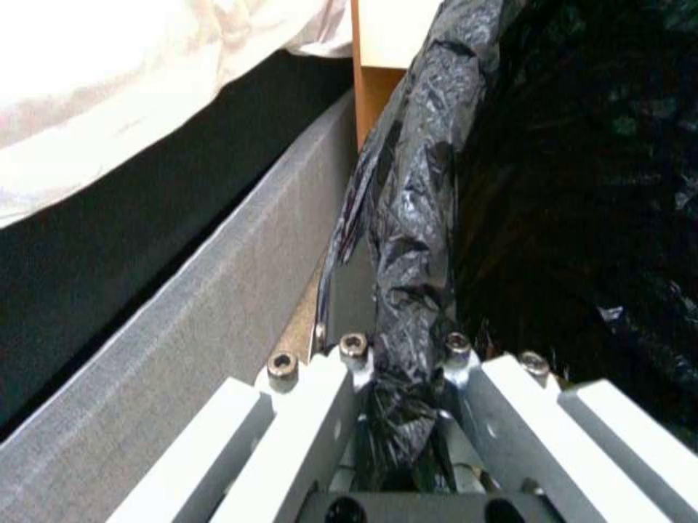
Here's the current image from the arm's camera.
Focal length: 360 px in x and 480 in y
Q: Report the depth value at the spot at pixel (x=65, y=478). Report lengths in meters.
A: 0.317 meters
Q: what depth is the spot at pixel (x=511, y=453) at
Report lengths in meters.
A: 0.075 meters
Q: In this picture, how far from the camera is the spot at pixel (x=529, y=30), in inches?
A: 5.6 inches
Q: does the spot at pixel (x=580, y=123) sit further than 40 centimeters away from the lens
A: no
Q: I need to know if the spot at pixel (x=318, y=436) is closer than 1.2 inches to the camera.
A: no
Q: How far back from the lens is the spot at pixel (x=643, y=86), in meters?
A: 0.169 meters
